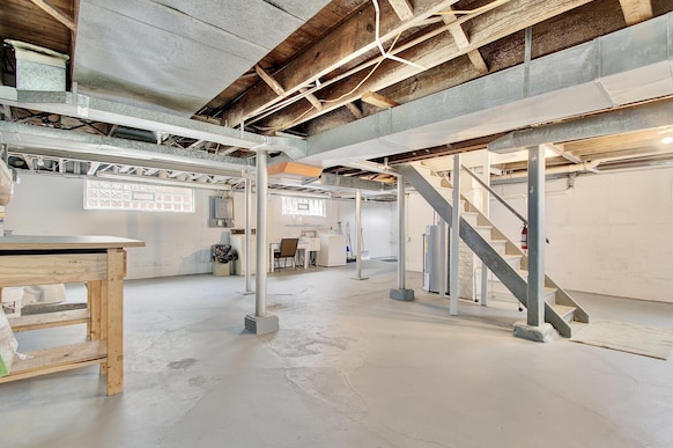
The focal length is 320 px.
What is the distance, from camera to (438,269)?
5.53 m

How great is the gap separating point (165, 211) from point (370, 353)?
21.6ft

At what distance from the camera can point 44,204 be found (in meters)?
6.37

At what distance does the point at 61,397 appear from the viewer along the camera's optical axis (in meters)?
2.15

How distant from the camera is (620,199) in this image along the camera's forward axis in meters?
5.22

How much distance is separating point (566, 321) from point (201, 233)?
7.58 metres

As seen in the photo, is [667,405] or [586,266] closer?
[667,405]

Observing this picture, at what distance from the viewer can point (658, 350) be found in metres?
2.78

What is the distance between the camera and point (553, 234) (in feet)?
19.5

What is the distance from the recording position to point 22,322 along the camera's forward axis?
2466mm

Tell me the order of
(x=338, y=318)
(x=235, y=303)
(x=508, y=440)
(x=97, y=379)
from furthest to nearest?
(x=235, y=303)
(x=338, y=318)
(x=97, y=379)
(x=508, y=440)

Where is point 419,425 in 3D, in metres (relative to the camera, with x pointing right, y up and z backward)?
(0.47, -1.13, -1.75)

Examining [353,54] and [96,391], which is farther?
[96,391]

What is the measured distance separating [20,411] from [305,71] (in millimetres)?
2752

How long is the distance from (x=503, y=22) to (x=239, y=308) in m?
4.20

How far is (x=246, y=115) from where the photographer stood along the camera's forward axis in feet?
9.59

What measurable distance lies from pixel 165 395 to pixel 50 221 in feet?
20.4

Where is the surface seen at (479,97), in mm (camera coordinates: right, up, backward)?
(908, 794, -2011)

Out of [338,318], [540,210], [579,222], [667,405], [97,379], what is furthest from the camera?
[579,222]

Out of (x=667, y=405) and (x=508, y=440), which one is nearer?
(x=508, y=440)

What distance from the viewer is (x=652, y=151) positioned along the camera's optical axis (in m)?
3.91

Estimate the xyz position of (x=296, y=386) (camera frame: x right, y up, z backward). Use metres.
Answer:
(-0.27, -1.14, -2.24)

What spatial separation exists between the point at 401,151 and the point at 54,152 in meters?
4.23
